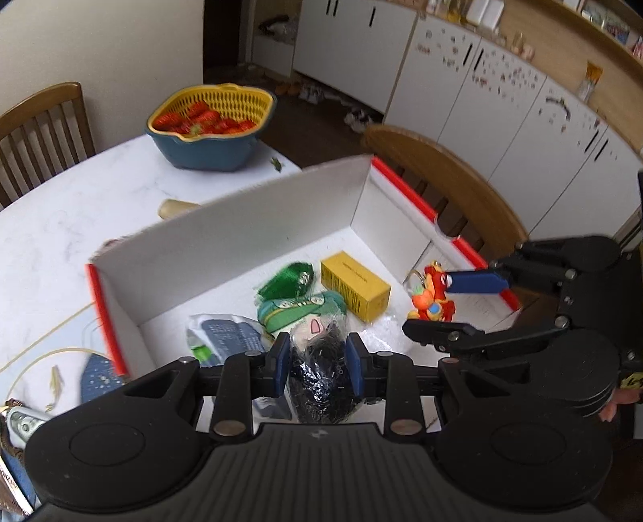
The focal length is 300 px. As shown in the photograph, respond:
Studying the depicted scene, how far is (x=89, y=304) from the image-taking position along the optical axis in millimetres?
258

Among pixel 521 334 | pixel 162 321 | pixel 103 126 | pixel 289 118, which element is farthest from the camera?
pixel 289 118

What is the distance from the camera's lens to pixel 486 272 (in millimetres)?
184

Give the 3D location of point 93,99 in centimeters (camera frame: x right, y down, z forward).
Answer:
(-82.1, -61.3, 73.2)

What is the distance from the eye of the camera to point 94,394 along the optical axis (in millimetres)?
209

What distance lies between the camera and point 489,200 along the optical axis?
45.1 cm

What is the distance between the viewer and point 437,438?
5.4cm

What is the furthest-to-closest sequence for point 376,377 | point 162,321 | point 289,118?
point 289,118 > point 162,321 > point 376,377

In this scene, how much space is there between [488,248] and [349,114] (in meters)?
1.848

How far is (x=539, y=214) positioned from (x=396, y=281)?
5.340ft

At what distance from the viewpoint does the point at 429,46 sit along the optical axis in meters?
1.323

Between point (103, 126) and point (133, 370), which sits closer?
point (133, 370)

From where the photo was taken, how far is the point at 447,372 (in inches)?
3.39

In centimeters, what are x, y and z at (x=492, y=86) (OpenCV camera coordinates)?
(94.6, -98.3, 121.0)

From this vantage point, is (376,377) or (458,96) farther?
(458,96)

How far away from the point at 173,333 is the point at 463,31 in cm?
186.2

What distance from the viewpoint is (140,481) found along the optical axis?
0.123ft

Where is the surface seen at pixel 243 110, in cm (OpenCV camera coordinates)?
(-12.5, -26.2, 44.1)

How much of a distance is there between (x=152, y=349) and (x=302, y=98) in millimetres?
2425

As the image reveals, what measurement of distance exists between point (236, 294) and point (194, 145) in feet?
0.648

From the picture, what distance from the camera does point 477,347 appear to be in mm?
133

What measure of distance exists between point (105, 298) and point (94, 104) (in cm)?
108.7

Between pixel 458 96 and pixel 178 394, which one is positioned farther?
pixel 458 96
